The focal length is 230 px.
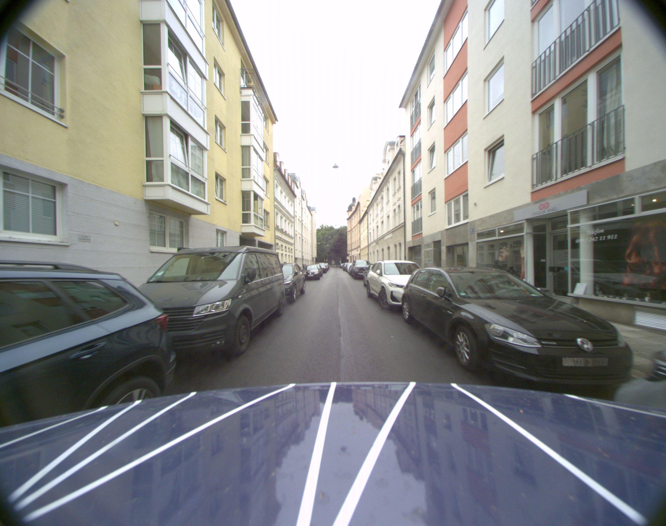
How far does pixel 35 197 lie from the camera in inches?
181

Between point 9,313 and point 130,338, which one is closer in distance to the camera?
point 9,313

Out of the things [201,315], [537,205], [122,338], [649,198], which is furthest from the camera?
[537,205]

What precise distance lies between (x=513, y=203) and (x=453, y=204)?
166 inches

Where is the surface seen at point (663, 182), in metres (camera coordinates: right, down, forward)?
(5.91, -1.49, 4.20)

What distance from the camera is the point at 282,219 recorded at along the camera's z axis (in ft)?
82.5

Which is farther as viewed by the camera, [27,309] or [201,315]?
[201,315]

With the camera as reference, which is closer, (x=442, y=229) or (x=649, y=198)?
(x=649, y=198)

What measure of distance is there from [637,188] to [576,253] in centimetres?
224

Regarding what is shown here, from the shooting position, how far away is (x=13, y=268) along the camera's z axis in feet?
13.6

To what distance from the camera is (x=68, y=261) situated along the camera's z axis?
4961mm

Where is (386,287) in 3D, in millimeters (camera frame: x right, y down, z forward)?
(1651, 699, 7380)

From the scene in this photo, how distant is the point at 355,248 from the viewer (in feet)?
225

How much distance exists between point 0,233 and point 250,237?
1126 cm

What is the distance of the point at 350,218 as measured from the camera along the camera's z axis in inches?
2998

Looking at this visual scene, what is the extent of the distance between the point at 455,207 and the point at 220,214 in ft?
38.2

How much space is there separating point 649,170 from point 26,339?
338 inches

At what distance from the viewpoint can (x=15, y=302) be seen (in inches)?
55.2

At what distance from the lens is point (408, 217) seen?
18936 mm

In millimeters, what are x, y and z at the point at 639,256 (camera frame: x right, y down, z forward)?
(6548, -189, 5018)

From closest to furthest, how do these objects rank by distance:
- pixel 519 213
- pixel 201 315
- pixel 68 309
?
1. pixel 68 309
2. pixel 201 315
3. pixel 519 213

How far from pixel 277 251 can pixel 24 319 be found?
843 inches

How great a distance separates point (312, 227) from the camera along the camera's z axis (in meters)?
54.3
